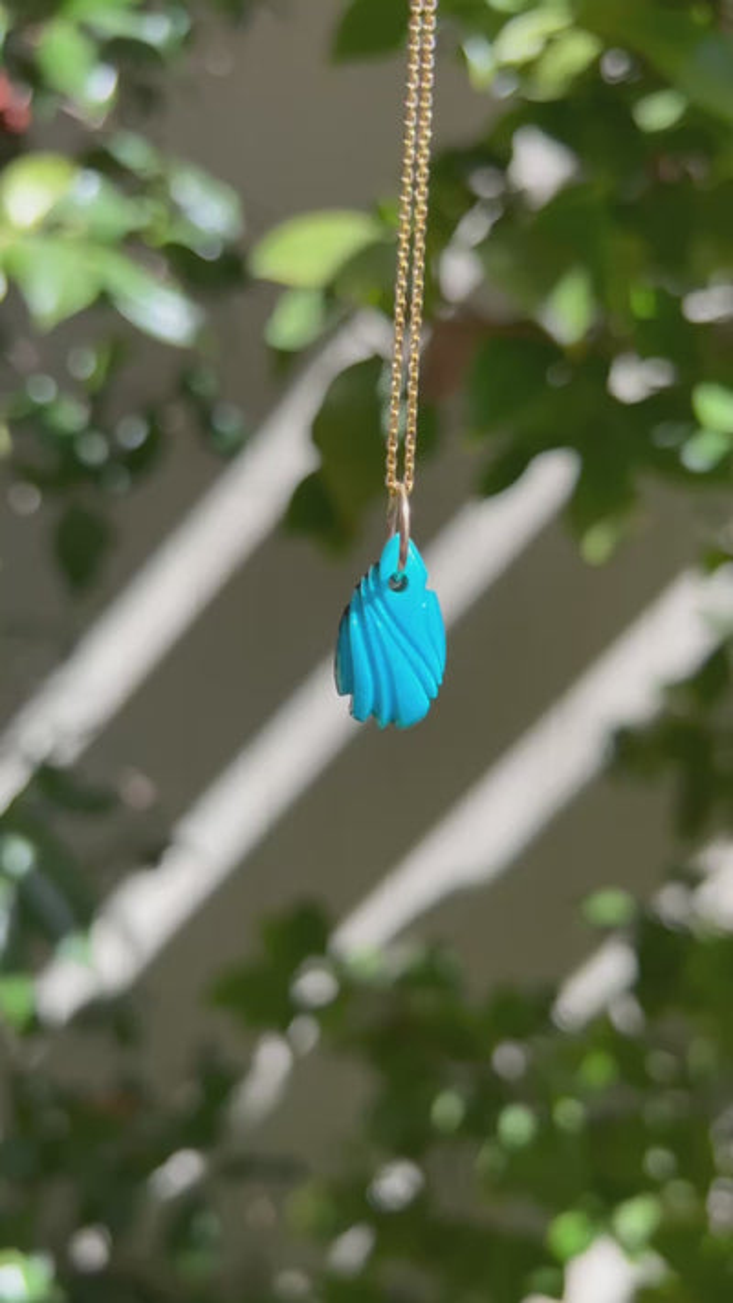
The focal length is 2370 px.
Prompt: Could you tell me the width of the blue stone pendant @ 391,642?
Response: 1.1 cm

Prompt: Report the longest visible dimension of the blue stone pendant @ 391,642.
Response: 1.9 cm

